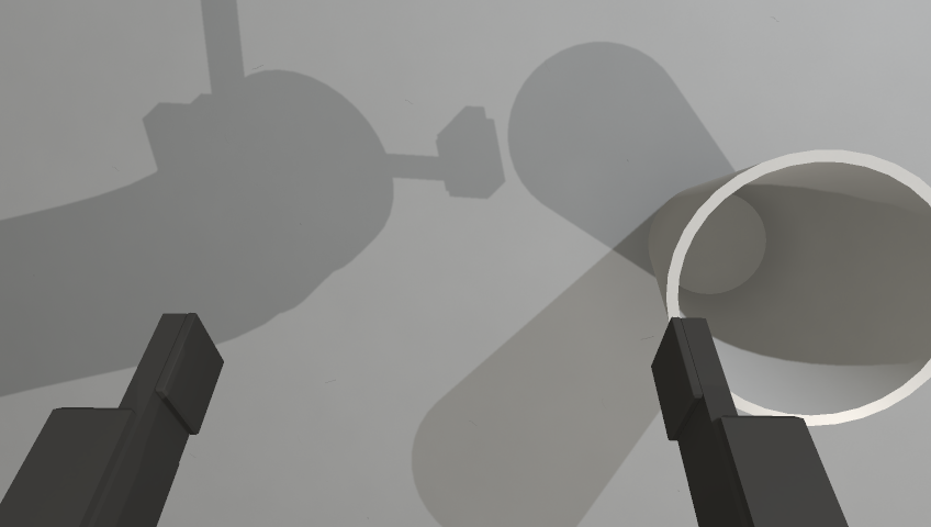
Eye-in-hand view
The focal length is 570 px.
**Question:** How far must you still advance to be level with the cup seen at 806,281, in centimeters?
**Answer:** around 6.2 centimeters

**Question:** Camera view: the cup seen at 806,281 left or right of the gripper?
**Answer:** right

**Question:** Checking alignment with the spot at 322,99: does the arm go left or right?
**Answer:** left

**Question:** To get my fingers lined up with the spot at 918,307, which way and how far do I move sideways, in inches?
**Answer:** 5.1 inches right

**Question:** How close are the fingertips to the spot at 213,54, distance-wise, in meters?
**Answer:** around 0.216 meters

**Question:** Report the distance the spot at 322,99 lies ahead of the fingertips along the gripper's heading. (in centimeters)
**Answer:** around 16.1 centimeters

